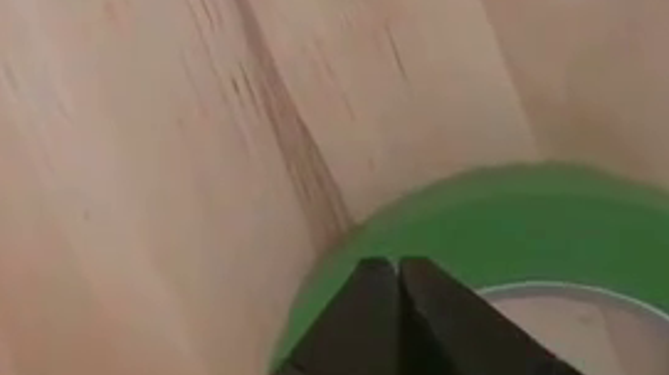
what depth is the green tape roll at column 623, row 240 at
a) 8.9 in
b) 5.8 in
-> b)
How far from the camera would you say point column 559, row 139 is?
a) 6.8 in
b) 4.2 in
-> a)
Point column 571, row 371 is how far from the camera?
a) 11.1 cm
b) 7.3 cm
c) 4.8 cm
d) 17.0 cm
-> b)
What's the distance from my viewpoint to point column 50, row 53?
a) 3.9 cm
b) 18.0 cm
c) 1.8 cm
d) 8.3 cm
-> b)
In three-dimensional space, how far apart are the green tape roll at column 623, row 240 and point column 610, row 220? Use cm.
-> 0.4 cm
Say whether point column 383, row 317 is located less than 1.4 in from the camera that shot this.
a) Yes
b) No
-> b)
